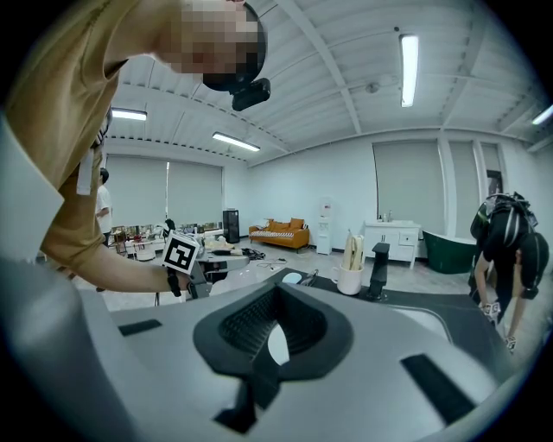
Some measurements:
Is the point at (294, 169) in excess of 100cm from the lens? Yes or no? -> yes
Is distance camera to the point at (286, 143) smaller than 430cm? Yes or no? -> yes
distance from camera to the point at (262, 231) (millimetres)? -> 3713mm
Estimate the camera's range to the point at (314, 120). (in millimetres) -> 2143mm
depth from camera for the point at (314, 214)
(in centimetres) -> 315.4cm
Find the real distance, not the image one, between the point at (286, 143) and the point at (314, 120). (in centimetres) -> 111.8cm
